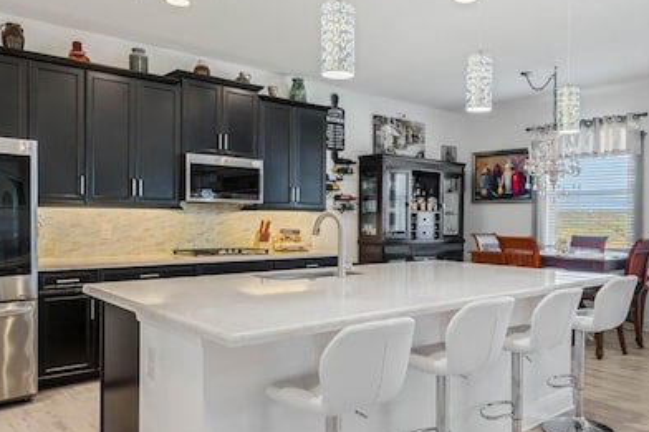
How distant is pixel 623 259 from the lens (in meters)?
5.08

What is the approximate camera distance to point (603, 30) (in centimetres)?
423

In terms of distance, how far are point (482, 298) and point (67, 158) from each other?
138 inches

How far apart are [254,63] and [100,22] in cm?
152

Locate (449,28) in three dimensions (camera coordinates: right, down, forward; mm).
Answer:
(1029, -1526, 4361)

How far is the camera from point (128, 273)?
442 cm

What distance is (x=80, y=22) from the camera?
4.56m

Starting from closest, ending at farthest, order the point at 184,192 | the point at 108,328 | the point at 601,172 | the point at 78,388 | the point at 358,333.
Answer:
the point at 358,333 → the point at 108,328 → the point at 78,388 → the point at 184,192 → the point at 601,172

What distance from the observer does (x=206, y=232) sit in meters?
5.50

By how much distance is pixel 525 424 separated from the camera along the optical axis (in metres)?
3.14

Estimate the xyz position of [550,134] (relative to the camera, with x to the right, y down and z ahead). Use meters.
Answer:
(2.06, -0.74, 4.74)

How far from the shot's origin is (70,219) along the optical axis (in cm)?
478

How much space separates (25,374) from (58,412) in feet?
1.47

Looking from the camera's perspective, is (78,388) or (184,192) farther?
(184,192)

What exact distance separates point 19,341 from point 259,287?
2259 mm

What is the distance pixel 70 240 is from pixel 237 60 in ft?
7.51

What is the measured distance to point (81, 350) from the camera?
4.29m

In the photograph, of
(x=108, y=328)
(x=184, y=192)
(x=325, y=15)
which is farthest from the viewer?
(x=184, y=192)

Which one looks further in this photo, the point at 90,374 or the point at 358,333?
the point at 90,374

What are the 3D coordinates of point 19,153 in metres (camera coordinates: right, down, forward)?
(-2.05, -0.42, 3.93)

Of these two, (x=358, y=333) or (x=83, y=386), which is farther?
(x=83, y=386)

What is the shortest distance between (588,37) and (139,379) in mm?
4234

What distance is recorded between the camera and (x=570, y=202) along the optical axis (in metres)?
6.50
